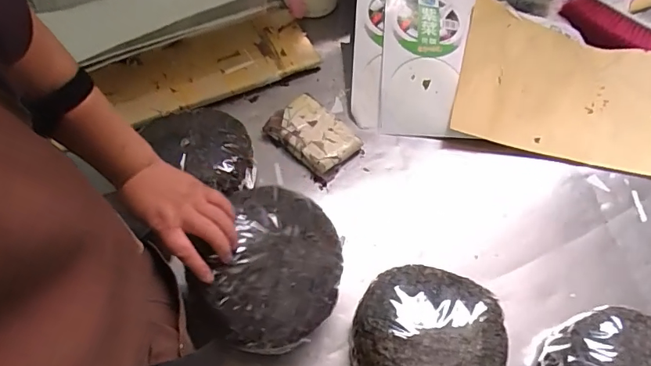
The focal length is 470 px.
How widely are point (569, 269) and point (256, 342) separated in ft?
1.62

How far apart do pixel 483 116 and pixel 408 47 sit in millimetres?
179

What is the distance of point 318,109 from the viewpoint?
82.0 cm

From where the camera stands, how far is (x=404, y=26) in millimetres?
854

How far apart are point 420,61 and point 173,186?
0.51 metres

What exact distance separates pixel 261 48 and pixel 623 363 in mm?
748

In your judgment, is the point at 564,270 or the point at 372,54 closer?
the point at 564,270

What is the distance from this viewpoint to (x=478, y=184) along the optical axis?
794mm

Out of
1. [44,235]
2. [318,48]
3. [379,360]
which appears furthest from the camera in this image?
[318,48]

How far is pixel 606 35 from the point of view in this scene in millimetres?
953

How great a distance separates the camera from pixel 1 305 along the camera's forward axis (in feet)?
0.69

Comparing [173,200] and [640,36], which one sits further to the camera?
[640,36]

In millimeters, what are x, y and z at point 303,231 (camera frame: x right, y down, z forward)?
(-27, 61, 587)

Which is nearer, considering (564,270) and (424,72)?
(564,270)

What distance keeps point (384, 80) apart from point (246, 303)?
1.636 feet

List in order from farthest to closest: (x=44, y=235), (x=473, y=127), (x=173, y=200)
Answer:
(x=473, y=127), (x=173, y=200), (x=44, y=235)

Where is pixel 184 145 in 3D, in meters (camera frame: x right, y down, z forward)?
(-0.206, -0.055, 0.688)

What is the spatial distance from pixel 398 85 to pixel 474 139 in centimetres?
16.4

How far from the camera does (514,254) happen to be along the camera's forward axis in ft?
2.40

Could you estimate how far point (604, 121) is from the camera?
0.86 m

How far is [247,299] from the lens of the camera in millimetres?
523

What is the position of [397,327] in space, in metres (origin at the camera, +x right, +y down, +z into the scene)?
(0.089, 0.177, 0.580)

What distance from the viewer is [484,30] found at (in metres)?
0.87
